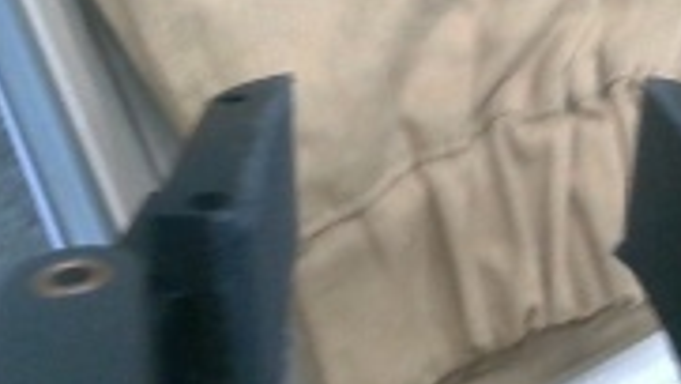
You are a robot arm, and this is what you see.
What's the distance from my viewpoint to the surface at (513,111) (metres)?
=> 0.145 m.
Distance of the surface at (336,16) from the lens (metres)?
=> 0.142 m.
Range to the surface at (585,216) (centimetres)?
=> 13.7 cm.
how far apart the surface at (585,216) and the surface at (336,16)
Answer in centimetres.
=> 5.5 cm.
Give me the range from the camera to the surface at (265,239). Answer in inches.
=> 3.5 in.
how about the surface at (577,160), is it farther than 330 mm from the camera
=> No.
